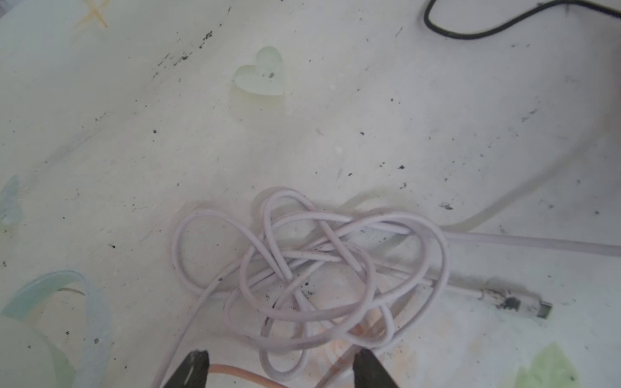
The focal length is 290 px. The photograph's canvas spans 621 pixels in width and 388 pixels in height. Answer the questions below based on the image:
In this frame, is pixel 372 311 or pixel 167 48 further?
pixel 167 48

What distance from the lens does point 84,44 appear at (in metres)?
0.198

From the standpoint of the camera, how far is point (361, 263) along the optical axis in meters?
0.160

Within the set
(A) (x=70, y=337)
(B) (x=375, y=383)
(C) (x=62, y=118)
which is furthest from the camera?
(C) (x=62, y=118)

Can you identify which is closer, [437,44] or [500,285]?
[500,285]

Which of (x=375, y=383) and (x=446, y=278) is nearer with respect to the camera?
(x=375, y=383)

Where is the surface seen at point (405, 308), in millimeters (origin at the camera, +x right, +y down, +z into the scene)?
(48, 56, 157)

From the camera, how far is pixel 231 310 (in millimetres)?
158

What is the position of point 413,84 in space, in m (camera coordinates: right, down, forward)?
(0.060, -0.061, 0.184)

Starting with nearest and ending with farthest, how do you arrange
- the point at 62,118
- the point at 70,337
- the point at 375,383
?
the point at 375,383, the point at 70,337, the point at 62,118

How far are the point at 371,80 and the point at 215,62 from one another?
0.101 m

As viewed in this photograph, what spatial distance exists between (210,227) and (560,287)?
18.5 cm

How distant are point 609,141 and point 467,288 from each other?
0.347ft

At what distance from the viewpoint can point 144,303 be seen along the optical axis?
0.159 m

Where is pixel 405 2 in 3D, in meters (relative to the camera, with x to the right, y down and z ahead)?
(0.059, -0.112, 0.195)

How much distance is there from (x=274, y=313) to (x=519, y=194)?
0.469ft

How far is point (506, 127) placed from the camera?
0.580 ft

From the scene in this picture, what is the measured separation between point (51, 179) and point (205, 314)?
13.4 cm

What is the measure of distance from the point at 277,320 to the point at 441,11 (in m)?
0.199

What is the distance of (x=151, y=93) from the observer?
188 mm

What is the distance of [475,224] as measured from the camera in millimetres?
166

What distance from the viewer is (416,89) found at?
183 millimetres

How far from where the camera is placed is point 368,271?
0.155 m
